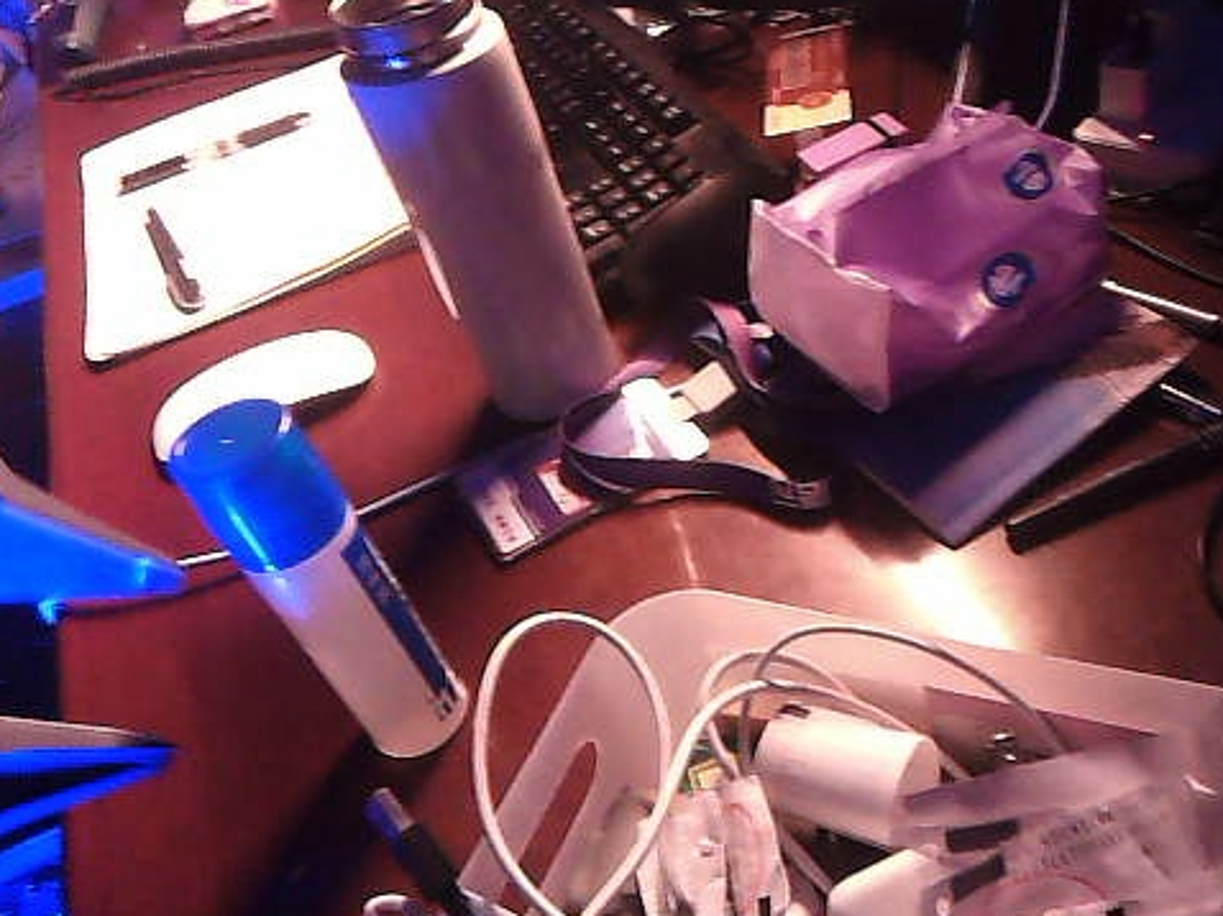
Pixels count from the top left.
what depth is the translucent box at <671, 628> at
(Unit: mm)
Approximately 356 millimeters
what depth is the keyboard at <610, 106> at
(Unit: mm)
Approximately 710 millimeters
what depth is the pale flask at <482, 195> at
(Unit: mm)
Approximately 474 millimeters
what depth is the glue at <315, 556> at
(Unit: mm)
Approximately 365 millimeters
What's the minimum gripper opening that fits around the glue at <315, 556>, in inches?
Approximately 1.5 inches
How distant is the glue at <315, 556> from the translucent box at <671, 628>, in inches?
Approximately 4.5 inches
